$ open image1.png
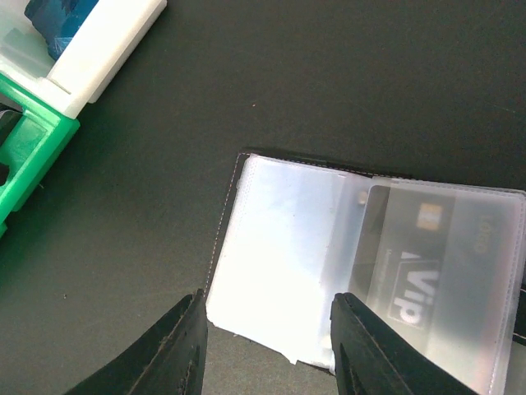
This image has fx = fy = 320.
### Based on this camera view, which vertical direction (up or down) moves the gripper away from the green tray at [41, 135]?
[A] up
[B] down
[B]

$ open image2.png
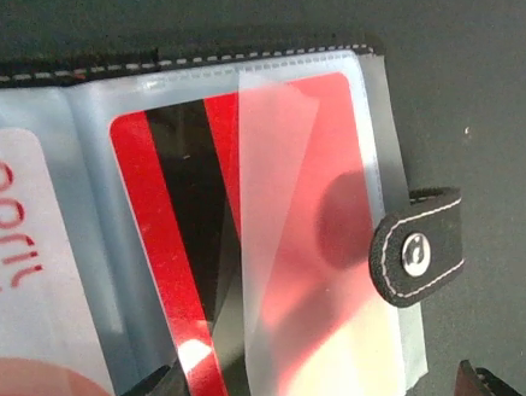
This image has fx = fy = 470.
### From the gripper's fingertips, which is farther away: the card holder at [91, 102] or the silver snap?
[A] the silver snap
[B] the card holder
[B]

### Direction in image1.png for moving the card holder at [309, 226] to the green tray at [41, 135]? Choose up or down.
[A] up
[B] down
[A]

